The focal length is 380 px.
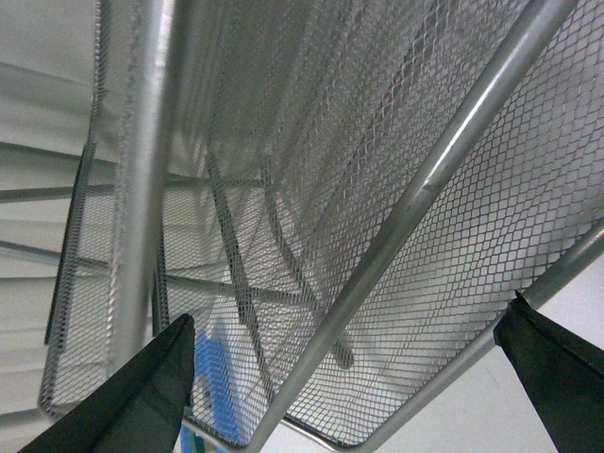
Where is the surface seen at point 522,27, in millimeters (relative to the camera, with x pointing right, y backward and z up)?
(44, -74, 41)

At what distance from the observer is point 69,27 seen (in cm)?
31.9

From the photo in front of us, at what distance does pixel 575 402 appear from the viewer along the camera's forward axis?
7.7 centimetres

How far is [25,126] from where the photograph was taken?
344 mm

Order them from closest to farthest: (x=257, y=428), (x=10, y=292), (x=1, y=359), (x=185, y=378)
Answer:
(x=185, y=378) → (x=257, y=428) → (x=10, y=292) → (x=1, y=359)

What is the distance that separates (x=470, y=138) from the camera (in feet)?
0.271

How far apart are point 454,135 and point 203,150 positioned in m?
0.333

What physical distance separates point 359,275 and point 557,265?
0.181ft

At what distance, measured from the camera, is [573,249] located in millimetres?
102

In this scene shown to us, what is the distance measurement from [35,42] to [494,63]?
38.1 cm

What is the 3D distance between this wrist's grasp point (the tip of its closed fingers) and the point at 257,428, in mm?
100

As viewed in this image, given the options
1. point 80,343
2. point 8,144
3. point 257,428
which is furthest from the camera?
point 8,144

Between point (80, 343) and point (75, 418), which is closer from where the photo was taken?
point (75, 418)

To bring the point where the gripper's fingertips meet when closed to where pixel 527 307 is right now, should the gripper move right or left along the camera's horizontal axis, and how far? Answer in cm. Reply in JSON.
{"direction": "right", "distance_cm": 4.8}

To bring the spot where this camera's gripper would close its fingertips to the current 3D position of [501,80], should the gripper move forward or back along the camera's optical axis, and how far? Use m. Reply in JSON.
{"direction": "back", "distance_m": 0.023}

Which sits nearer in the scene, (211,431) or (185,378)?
(185,378)

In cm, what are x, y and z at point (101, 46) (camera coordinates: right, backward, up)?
(-18.1, -33.5, 16.6)

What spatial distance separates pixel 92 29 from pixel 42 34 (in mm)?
38

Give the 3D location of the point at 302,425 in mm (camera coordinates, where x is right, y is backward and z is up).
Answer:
(0, -192, -100)

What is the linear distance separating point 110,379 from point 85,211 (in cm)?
24.2

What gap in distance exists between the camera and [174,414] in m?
0.086

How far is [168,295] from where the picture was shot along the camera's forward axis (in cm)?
24.1

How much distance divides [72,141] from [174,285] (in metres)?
0.220

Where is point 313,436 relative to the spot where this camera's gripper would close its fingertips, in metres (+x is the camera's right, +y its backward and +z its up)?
(-0.002, -0.089, -0.082)

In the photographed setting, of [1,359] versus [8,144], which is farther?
[1,359]

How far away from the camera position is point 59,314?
214mm

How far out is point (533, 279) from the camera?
11.1 cm
